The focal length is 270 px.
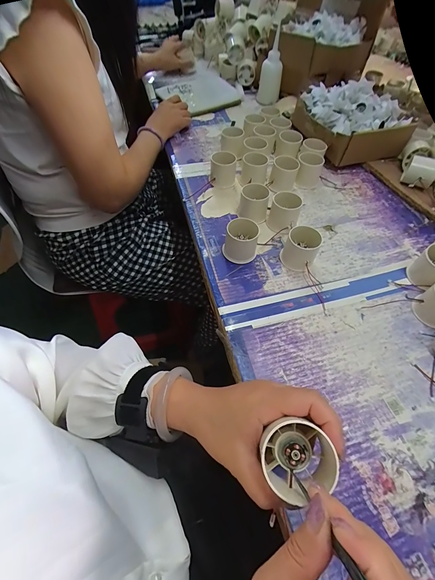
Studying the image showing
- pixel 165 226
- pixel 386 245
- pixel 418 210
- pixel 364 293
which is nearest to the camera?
pixel 364 293

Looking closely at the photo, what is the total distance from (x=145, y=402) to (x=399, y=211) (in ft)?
1.856

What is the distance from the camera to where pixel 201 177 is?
1.903 ft

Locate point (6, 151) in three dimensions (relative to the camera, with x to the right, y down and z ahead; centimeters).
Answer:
(-35.8, -23.6, 45.8)

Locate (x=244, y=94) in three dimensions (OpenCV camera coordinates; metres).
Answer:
(0.078, -0.571, 0.789)

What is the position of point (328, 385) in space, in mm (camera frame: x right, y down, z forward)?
(136, 118, 333)

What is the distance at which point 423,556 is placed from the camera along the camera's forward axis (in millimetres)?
246

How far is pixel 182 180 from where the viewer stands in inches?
22.49

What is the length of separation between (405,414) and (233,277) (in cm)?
27.7

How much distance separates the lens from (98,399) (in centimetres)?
27.7

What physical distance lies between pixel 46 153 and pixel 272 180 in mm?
413

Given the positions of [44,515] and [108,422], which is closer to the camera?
[44,515]

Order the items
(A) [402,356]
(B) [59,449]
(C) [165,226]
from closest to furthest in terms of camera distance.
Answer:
(B) [59,449]
(A) [402,356]
(C) [165,226]

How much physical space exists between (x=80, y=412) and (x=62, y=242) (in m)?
0.415

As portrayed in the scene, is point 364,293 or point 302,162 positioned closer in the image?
point 364,293

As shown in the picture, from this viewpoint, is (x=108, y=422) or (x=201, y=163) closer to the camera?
(x=108, y=422)

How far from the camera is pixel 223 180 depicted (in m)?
0.549

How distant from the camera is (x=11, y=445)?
0.181 m

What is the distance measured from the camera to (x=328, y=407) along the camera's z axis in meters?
0.200

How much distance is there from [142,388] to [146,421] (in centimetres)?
3.2

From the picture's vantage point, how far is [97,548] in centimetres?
19.1

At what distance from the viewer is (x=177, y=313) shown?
0.877 m

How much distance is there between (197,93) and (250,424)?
2.925 feet
